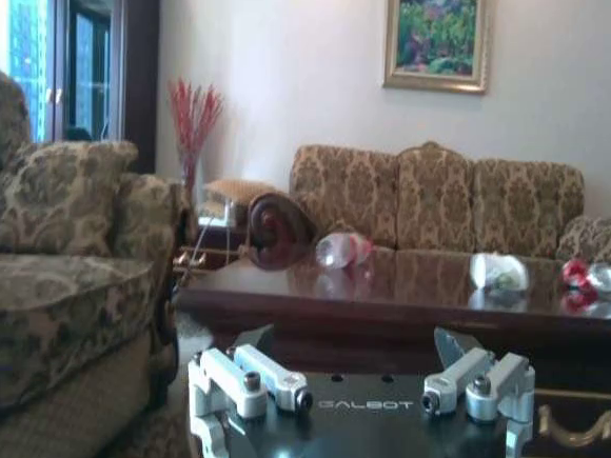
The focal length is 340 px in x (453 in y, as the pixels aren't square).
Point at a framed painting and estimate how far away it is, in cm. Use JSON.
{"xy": [436, 34], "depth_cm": 268.4}
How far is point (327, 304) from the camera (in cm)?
55.5
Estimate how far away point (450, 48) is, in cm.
268.6
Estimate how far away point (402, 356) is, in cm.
56.0
